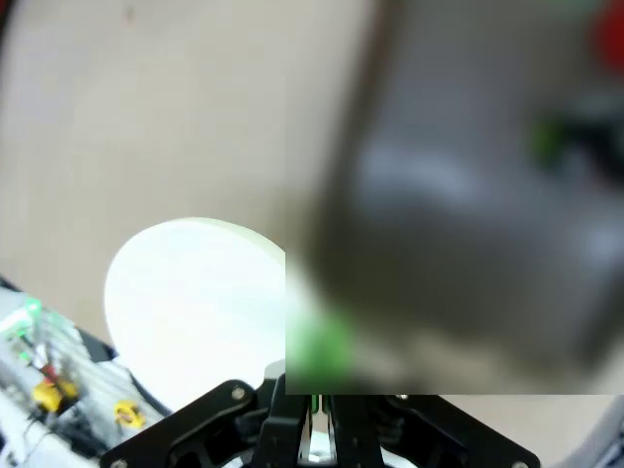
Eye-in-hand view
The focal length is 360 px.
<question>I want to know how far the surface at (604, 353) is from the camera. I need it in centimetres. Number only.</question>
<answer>24.0</answer>
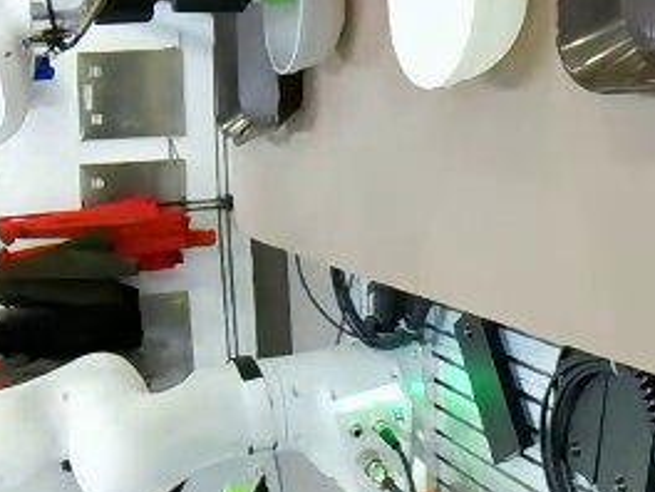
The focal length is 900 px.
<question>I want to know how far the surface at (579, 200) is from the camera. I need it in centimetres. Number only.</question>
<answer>45.1</answer>
